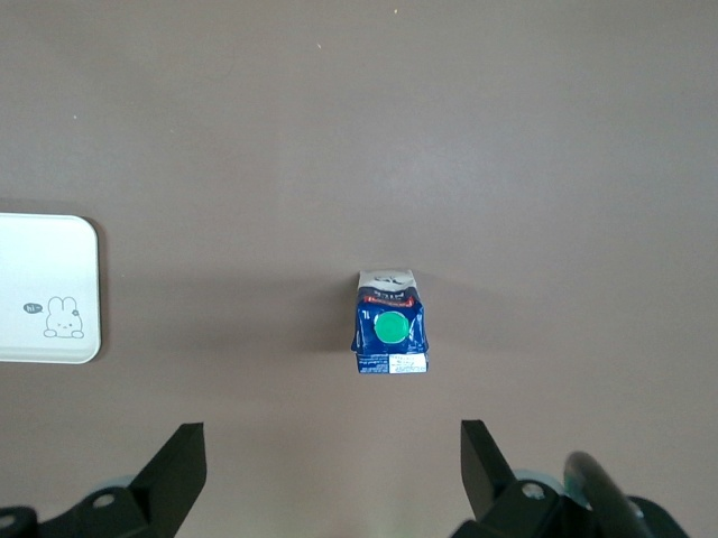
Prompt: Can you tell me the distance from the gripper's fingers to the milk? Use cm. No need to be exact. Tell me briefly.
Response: The milk is 27 centimetres away.

